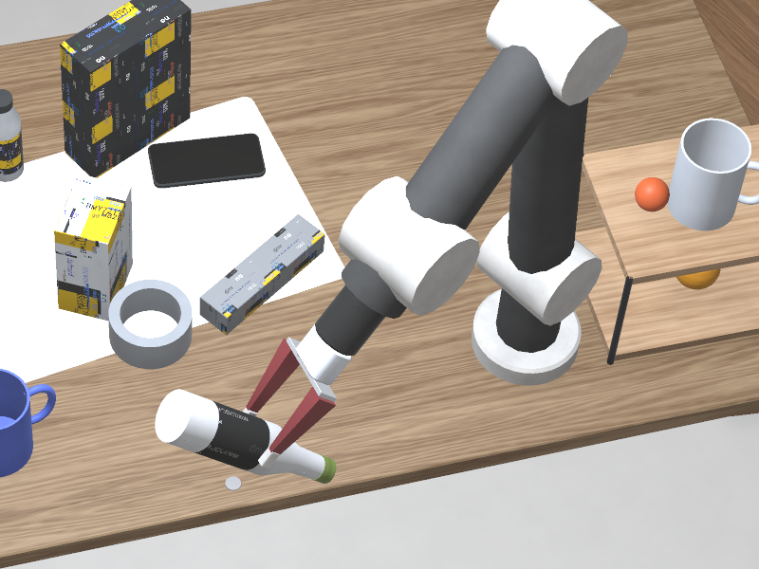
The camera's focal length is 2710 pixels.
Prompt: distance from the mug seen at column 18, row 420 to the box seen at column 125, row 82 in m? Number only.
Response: 0.50

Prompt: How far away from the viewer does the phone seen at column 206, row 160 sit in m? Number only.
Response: 3.57

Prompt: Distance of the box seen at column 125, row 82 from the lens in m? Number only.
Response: 3.45

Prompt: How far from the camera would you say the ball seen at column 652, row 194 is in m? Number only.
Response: 3.32

